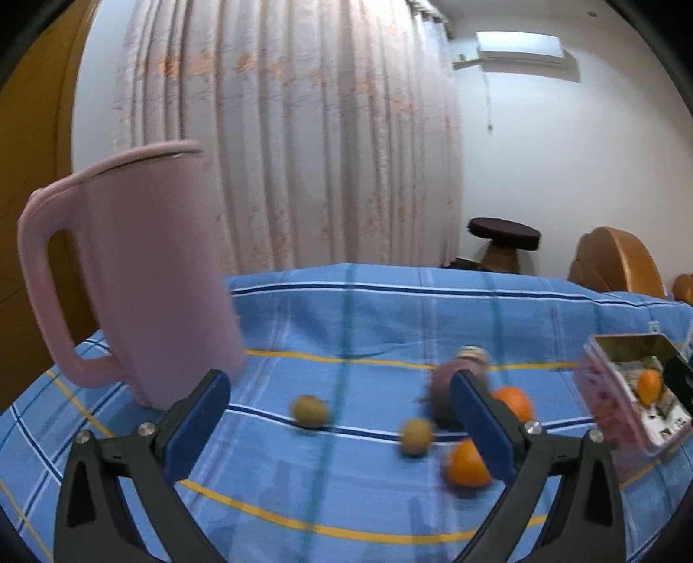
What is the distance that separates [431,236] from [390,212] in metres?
0.67

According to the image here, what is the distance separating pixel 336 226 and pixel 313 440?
1097mm

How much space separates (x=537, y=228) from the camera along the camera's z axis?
5.923 feet

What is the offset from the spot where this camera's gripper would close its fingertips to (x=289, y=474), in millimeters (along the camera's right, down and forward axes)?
(-32, 82, 13)

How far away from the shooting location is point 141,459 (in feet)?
0.15

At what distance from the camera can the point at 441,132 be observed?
1650mm

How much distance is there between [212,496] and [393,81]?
175.1 cm

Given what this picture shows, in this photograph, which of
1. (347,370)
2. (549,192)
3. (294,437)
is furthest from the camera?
(549,192)

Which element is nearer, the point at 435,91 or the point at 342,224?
the point at 342,224

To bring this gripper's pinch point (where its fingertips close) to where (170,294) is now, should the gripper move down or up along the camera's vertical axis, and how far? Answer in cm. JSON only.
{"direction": "up", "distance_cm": 3.6}

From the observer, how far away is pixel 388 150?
1.25 m

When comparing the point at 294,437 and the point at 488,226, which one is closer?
the point at 294,437

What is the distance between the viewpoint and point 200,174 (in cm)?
16.9

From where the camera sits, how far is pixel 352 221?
1.25m

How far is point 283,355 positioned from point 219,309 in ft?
0.27

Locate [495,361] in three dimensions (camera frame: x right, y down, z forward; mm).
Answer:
(156, 65, 225)

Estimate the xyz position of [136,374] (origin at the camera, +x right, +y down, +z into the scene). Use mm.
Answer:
(-169, 66, 167)

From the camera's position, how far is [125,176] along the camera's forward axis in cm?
11.6

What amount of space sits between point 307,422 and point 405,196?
5.130 feet

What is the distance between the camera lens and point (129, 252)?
0.14m

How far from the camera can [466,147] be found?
76.21 inches

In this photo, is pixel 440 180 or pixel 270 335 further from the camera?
pixel 440 180

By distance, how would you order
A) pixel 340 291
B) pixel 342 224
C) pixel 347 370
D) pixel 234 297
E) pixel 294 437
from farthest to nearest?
pixel 342 224 > pixel 234 297 > pixel 340 291 > pixel 347 370 > pixel 294 437

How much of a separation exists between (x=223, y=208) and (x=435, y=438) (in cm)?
83.4

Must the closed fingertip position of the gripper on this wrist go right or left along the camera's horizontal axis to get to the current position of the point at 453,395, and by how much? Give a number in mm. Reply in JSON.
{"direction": "right", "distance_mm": 51}

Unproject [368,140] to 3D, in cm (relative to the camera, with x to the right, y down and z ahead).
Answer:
(13.9, -72.6, 107.9)

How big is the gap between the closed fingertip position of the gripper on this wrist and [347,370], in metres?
0.11
